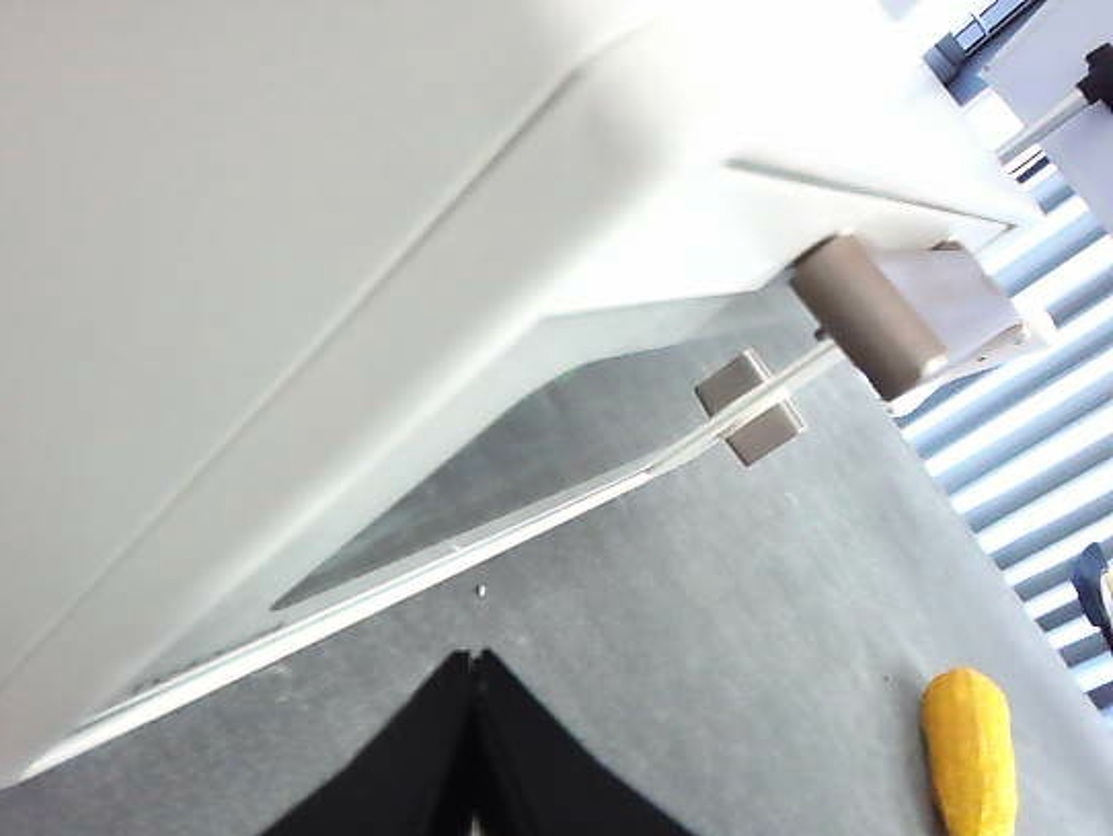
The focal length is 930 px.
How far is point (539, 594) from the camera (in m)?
0.374
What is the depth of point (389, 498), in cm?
14.3
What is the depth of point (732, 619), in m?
0.470
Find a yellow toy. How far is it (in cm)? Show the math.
Location: (970, 767)
Opposite edges: (930, 771), (1015, 761)
Apparent size = √((1015 − 930)² + (771 − 761)²) = 86 px
True size ≈ 4.4 cm
Depth = focal length × true size / apparent size = 930 × 4.4 / 86 = 47.6 cm
